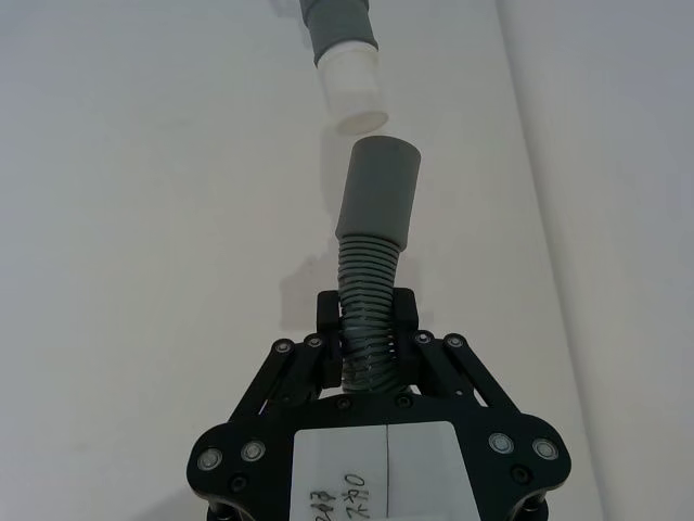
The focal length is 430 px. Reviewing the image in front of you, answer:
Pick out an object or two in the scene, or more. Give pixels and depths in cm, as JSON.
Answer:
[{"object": "held cuff", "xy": [378, 190], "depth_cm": 16.3}]

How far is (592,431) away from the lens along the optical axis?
293mm

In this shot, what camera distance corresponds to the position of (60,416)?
212 millimetres

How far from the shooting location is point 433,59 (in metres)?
0.311

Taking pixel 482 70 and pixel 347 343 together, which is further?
pixel 482 70

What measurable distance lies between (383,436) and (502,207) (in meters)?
0.242

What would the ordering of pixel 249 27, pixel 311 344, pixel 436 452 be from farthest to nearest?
pixel 249 27
pixel 311 344
pixel 436 452

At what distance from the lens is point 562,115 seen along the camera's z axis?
0.313m

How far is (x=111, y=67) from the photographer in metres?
0.249

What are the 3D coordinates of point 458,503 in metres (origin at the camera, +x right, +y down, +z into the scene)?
(0.023, 0.051, 0.088)

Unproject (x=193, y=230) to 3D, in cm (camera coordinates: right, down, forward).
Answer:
(-9.0, -1.7, 24.7)

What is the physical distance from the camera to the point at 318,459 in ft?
0.318

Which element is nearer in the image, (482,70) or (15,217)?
(15,217)

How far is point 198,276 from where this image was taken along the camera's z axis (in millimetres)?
243

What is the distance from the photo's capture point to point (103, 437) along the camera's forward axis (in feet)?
0.705

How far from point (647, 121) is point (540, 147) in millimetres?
67

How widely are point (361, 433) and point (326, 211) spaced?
18.2 centimetres

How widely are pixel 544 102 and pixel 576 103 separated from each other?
0.022m
